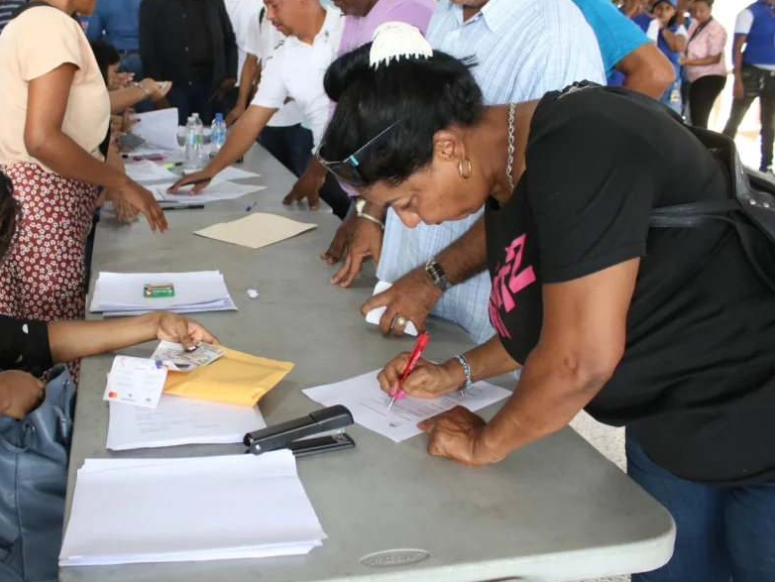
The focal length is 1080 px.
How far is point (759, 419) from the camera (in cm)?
140.8
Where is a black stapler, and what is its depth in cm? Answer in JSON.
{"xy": [303, 430], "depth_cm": 155.0}
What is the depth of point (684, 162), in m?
1.31
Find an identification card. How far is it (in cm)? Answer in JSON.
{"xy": [186, 357], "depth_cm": 179.1}
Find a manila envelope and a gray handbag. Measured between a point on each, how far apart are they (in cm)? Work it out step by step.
Manila envelope: pixel (229, 380), depth: about 169.3 cm
Gray handbag: pixel (0, 464), depth: about 164.5 cm
Offset in the image plane: about 36.9 cm
Depth offset = 169.3 - 164.5 = 4.8 cm
Total distance = sqrt(offset in the image plane^2 + depth offset^2) = sqrt(36.9^2 + 4.8^2) = 37.2 cm
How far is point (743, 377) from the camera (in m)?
1.40
